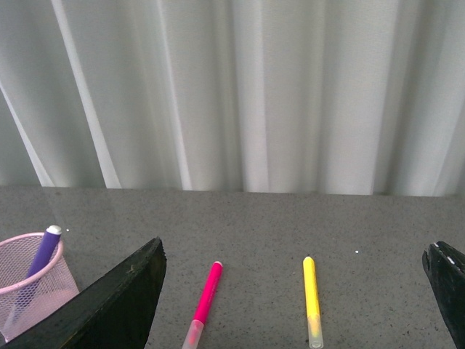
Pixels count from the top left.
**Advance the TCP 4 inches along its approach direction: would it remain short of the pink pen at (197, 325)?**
yes

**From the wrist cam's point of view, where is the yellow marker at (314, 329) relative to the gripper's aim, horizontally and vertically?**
To line the gripper up with the yellow marker at (314, 329), it should move 1.7 inches right and 10.0 inches down.

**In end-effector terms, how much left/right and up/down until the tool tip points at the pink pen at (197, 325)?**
The planar move that aligns the end effector with the pink pen at (197, 325) is 3.4 inches left and 10.0 inches down.

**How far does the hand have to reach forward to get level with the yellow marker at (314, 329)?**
The forward distance from the fingertips along the gripper's pointing direction to the yellow marker at (314, 329) is 5.9 inches.

